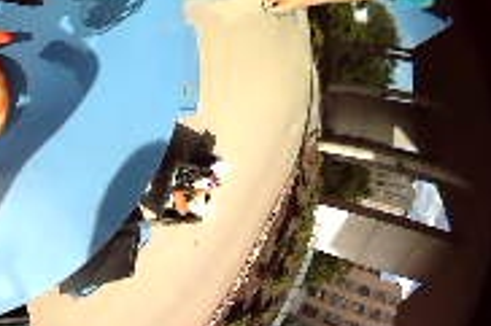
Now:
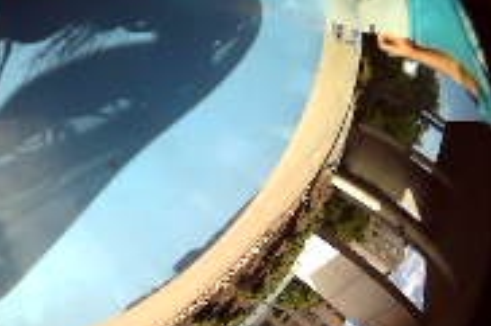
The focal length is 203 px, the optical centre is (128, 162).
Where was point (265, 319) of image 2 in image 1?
[302, 302]
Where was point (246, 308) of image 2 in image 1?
[277, 296]
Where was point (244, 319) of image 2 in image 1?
[279, 308]
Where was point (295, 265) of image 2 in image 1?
[311, 240]
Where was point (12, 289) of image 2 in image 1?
out of view
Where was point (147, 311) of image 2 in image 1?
out of view
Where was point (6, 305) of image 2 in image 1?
out of view
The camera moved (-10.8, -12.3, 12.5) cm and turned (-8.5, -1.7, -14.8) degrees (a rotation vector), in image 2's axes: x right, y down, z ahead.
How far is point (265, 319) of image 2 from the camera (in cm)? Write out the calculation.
Match in image 1: (302, 302)
Lens distortion: too large to triangulate
Estimated depth ≈ 414.8 cm
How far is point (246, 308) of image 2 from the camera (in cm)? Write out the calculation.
Match in image 1: (277, 296)
Lens distortion: too large to triangulate
Estimated depth ≈ 420.3 cm
